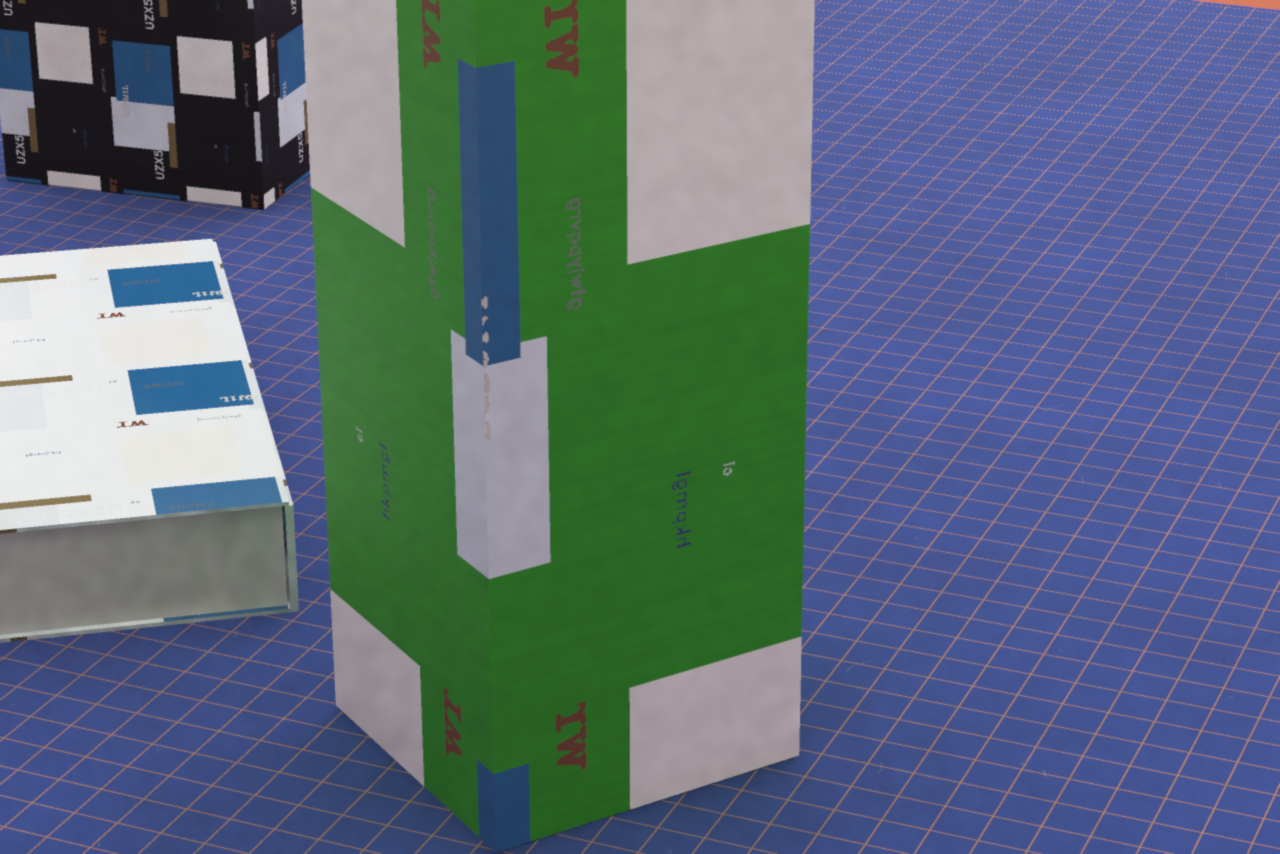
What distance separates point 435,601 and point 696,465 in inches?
2.41

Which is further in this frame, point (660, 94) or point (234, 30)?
point (234, 30)

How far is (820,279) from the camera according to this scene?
94.8 cm

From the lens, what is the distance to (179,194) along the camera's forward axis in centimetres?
101.2

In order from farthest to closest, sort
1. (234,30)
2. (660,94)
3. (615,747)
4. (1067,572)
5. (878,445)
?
(234,30) → (878,445) → (1067,572) → (615,747) → (660,94)

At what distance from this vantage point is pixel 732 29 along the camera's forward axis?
0.606 metres

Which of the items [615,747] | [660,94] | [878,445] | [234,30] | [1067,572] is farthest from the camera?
[234,30]

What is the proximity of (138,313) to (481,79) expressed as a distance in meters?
0.289

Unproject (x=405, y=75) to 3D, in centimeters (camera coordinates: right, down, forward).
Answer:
(-4.5, -6.8, 60.4)

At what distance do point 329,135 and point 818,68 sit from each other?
523 mm

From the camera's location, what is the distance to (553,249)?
601 millimetres

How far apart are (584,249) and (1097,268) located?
1.253 feet

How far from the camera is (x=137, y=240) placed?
980 mm

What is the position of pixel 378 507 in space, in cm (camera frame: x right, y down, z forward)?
(-5.5, 1.7, 66.0)

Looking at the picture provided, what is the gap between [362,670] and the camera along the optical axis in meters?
0.687

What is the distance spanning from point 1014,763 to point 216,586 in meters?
0.196

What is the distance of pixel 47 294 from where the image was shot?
85.8 cm

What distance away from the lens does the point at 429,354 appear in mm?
622

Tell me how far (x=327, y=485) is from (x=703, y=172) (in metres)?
0.122

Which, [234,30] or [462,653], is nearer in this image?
[462,653]

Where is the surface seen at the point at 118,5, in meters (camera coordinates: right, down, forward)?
(-0.166, -0.134, 0.992)

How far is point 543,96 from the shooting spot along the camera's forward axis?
23.15 inches
